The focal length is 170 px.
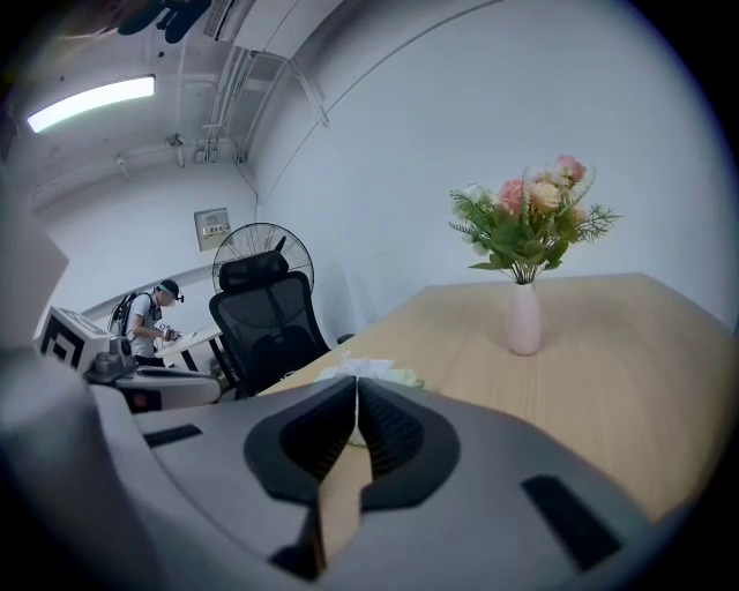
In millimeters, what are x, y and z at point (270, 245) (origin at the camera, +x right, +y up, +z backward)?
(-652, 356, -1129)

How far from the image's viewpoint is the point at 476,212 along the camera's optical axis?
22.3cm

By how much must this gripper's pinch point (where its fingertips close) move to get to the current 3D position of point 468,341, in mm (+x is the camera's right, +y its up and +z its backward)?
(229, -43, -224)

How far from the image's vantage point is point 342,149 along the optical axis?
961 millimetres

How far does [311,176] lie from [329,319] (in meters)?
1.305

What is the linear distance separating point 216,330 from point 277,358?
1027 millimetres

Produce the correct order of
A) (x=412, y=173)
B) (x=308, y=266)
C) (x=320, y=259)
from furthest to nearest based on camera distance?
1. (x=320, y=259)
2. (x=308, y=266)
3. (x=412, y=173)

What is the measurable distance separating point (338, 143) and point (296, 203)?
0.740 m

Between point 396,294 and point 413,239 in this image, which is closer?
point 413,239

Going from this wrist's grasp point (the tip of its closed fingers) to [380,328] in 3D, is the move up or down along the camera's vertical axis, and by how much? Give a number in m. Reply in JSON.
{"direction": "down", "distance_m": 0.048}

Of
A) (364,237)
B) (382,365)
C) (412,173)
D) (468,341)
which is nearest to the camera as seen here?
(382,365)

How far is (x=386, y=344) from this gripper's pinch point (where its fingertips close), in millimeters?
328

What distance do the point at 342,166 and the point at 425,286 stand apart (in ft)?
3.113

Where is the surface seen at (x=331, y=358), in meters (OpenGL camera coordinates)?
(-0.077, -0.157, -0.418)

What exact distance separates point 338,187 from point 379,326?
3.381 feet

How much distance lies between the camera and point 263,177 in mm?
1838

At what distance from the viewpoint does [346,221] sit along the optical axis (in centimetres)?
114.3

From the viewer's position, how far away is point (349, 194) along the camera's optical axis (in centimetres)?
105.5

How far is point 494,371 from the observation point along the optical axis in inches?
9.02

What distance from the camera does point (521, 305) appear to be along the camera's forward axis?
0.220 metres

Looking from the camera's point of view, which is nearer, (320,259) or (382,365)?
(382,365)

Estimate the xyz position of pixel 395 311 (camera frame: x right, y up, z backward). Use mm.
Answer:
(120, -58, -635)

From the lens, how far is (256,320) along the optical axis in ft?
2.592

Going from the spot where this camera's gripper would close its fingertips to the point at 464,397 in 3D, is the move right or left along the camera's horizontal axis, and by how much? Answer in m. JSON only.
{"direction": "right", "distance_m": 0.151}

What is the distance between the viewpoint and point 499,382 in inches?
8.06

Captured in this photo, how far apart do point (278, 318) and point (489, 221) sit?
91.4 cm

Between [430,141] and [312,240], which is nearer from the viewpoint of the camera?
[430,141]
